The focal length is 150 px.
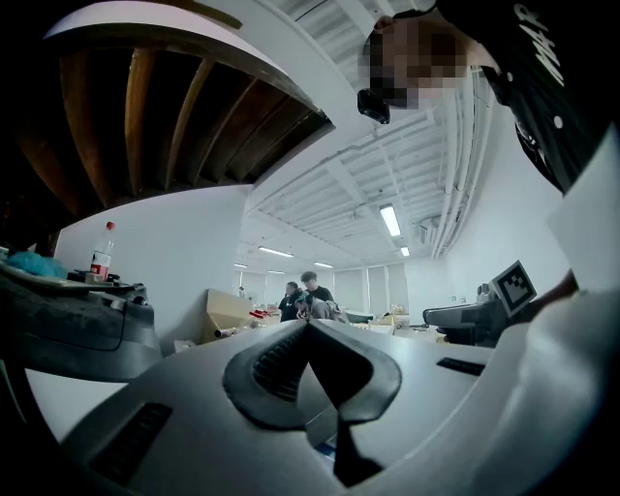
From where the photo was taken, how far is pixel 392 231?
2.51 metres

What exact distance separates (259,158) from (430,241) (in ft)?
14.73

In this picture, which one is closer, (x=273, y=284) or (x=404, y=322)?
(x=404, y=322)

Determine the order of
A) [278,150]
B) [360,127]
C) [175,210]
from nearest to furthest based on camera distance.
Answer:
1. [360,127]
2. [175,210]
3. [278,150]

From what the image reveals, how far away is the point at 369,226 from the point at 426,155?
1996mm

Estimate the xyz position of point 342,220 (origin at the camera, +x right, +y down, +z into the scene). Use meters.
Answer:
(0.741, -0.580, 2.997)

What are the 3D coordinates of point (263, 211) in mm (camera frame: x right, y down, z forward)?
(-842, -702, 2717)

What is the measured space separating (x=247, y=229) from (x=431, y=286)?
18.844 feet

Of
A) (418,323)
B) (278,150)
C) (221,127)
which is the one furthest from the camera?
(418,323)

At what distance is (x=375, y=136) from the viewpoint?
969mm

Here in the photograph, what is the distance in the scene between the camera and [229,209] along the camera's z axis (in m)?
1.58

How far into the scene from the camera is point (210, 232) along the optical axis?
1.37m

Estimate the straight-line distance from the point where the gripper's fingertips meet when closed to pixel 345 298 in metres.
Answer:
5.31

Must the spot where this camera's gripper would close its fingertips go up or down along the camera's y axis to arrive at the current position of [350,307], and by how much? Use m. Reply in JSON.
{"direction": "down", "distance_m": 2.046}

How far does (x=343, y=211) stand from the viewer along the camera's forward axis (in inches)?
102.51

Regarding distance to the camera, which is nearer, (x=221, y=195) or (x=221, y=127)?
(x=221, y=127)

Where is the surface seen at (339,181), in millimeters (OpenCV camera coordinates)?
(383, -789, 1623)

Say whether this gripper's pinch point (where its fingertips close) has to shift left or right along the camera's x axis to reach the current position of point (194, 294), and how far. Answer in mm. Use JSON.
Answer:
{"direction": "left", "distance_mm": 1084}

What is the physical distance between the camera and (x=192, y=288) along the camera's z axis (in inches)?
45.09

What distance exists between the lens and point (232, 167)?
1.38 metres

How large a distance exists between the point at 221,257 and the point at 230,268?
6.54 inches

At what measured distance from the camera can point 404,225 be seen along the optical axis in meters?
2.83

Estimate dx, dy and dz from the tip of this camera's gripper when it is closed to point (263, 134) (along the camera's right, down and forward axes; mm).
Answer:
(-389, -1032, 926)

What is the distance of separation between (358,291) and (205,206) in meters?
4.83

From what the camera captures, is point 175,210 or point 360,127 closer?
point 360,127

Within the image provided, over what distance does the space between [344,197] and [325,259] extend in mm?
3157

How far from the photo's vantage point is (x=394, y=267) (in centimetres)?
449.3
